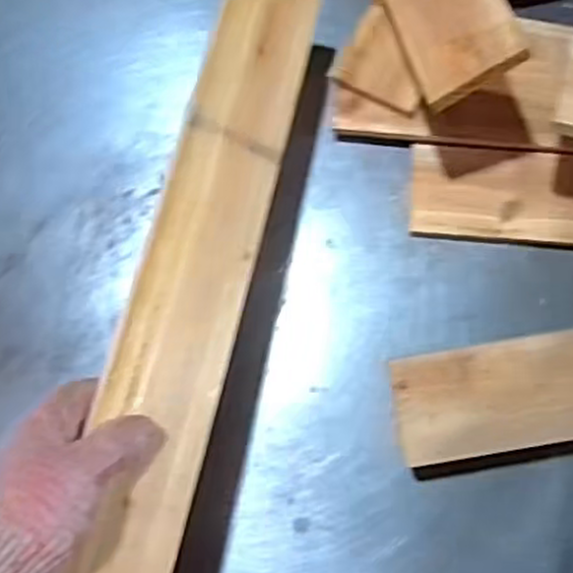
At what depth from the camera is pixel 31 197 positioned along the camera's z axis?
66.9cm

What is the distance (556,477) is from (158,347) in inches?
12.88

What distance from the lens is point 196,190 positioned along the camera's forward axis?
53.4cm

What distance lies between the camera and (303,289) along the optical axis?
0.630m

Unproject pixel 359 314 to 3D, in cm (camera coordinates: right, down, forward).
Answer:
(6.2, 2.2, 63.0)

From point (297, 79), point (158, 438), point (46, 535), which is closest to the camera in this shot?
point (46, 535)

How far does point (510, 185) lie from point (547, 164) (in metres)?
0.041

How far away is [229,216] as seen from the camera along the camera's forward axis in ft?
1.792

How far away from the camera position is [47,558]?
0.437 metres

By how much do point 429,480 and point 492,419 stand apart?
0.295 feet

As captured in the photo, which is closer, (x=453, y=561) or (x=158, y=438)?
(x=158, y=438)

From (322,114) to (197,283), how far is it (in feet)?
0.720

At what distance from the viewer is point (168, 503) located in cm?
51.4

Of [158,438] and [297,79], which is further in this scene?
[297,79]

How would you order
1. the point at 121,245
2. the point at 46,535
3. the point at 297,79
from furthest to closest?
the point at 121,245
the point at 297,79
the point at 46,535

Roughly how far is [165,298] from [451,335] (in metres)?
0.246

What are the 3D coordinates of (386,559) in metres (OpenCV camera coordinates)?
(0.081, 0.214, 0.616)

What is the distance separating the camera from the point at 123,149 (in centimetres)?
67.3

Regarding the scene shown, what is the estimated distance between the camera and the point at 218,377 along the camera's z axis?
0.537m

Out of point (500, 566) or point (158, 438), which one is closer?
point (158, 438)

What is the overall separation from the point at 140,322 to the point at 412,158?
28.7cm

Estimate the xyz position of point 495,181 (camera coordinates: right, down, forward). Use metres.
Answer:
(0.181, -0.091, 0.629)

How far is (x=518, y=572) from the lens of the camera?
597 millimetres
